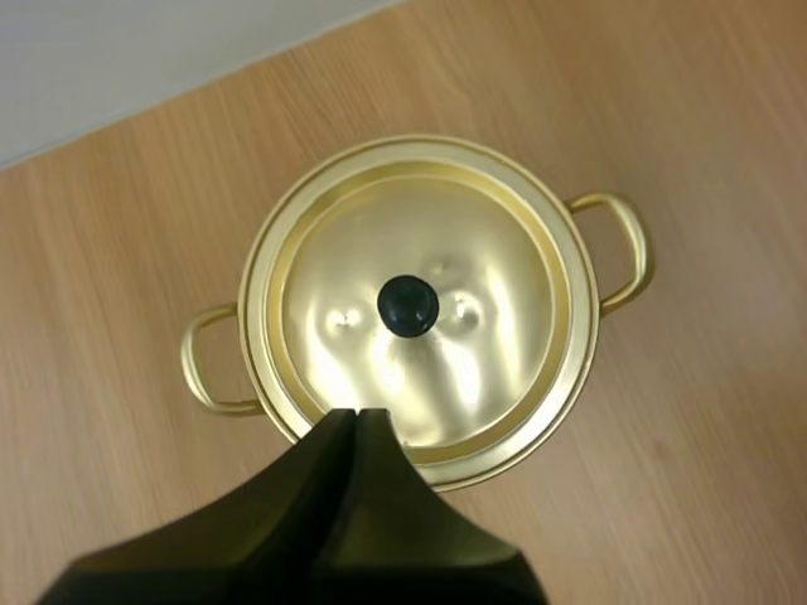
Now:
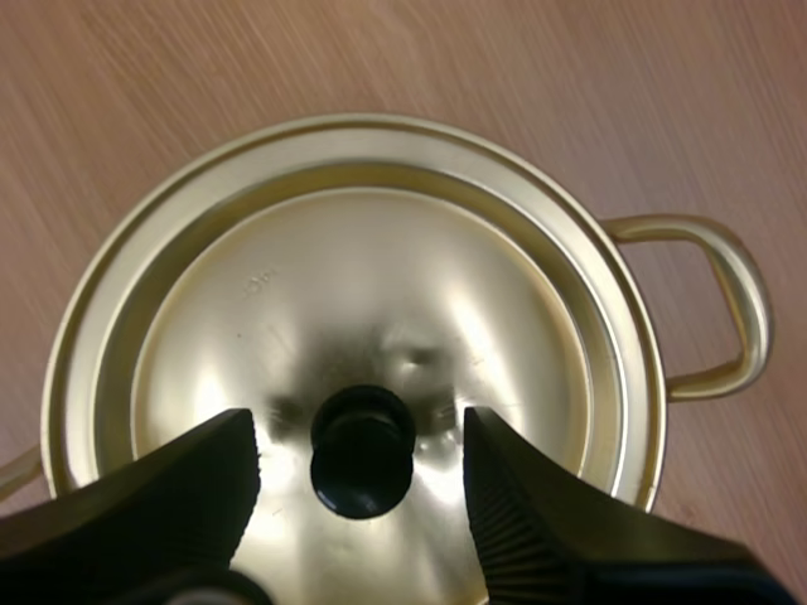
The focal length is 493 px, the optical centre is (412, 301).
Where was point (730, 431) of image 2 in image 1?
[695, 388]
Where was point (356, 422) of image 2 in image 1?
[403, 283]
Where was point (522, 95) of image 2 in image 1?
[539, 139]
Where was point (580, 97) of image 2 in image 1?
[580, 142]
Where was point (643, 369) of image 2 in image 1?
[583, 287]
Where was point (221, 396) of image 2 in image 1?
[332, 284]
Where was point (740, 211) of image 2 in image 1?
[702, 222]
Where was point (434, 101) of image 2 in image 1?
[480, 142]
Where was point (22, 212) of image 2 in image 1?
[225, 199]
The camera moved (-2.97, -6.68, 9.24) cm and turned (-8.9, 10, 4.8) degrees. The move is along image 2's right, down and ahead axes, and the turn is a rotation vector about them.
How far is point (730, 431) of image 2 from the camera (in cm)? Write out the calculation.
Same point in image 1: (695, 388)
Lens distortion: small
Without the rotation = (695, 388) rotated by (8.9, -10, -4.8) degrees = (590, 288)
Disparity in y = 288 - 431 = -143 px
Pixels from centre = 288 - 301 = -13 px
Depth = (focal length · move down - pixels from centre · move ahead) / disparity = (493 · (-6.68) - (-13) · 9.24) / (-143) = (-3293.24 - (-120.12)) / (-143) = -3173.12 / (-143) = 22.2 cm
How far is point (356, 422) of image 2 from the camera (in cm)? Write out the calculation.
Same point in image 1: (403, 283)
Lens distortion: small
Without the rotation = (403, 283) rotated by (8.9, -10, -4.8) degrees = (310, 209)
Disparity in y = 209 - 422 = -213 px
Pixels from centre = 209 - 301 = -92 px
Depth = (focal length · move down - pixels from centre · move ahead) / disparity = (493 · (-6.68) - (-92) · 9.24) / (-213) = (-3293.24 - (-850.08)) / (-213) = -2443.16 / (-213) = 11.5 cm
